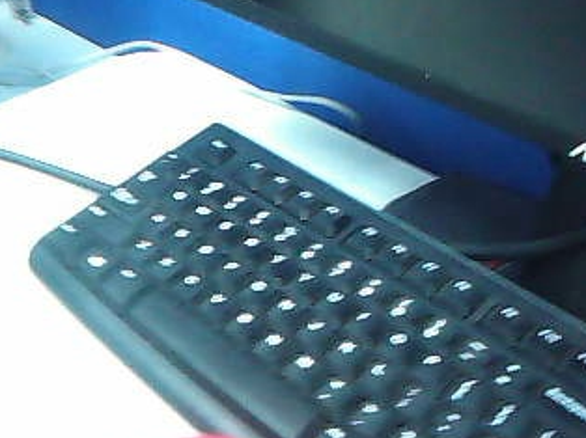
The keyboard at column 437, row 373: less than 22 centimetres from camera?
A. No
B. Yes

A. No

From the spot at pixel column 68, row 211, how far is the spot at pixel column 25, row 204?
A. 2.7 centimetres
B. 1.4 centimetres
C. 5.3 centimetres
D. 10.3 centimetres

A. 2.7 centimetres

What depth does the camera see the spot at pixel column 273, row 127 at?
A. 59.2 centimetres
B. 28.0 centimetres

A. 59.2 centimetres

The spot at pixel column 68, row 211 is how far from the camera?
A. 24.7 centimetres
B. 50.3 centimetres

B. 50.3 centimetres

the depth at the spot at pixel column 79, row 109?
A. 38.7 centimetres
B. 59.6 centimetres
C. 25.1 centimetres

B. 59.6 centimetres

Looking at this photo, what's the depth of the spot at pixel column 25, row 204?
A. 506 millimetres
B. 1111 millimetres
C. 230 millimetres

A. 506 millimetres

